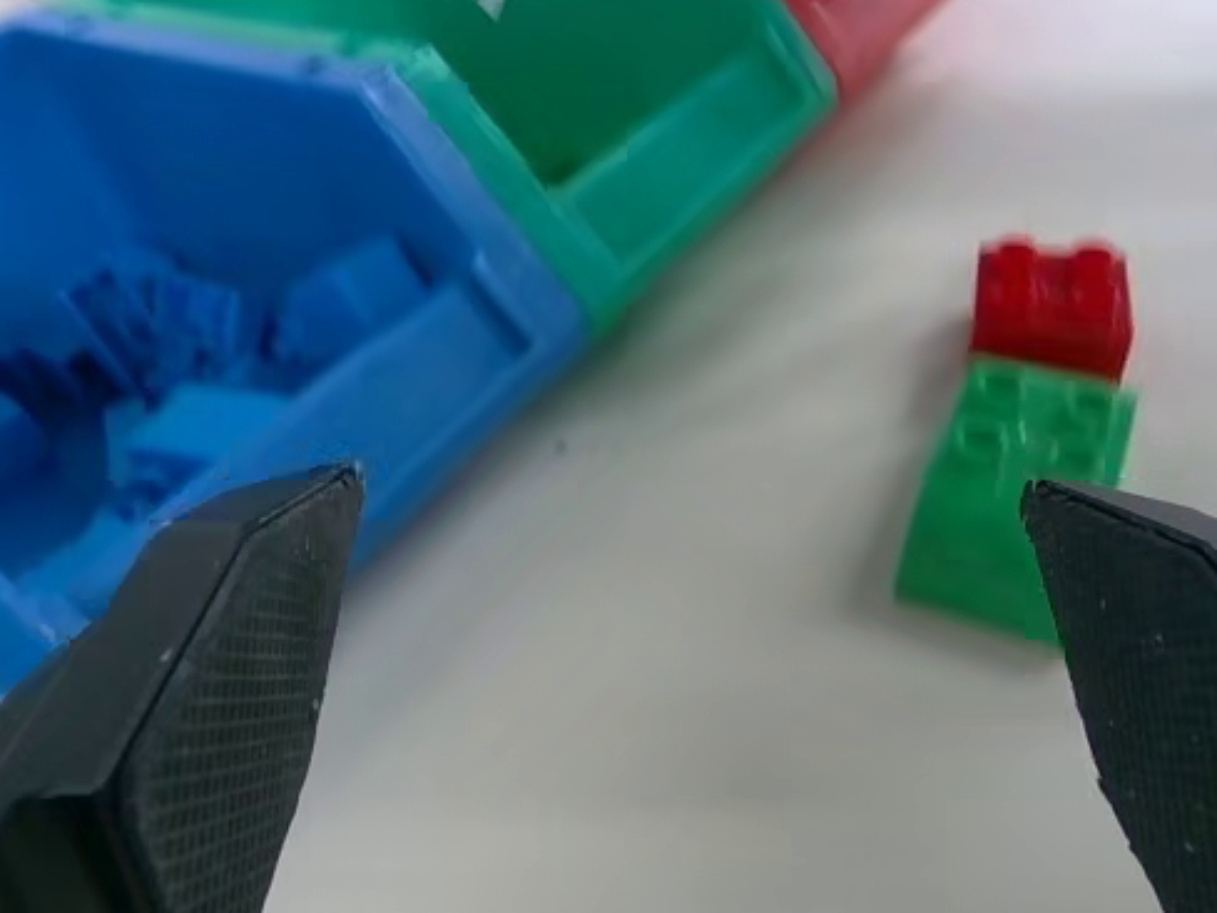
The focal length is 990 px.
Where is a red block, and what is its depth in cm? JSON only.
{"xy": [1051, 304], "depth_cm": 21.5}
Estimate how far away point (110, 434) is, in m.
0.236
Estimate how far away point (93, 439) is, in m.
0.240
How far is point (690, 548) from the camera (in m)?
0.198
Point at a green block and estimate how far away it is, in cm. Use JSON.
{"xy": [1029, 421], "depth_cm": 18.5}
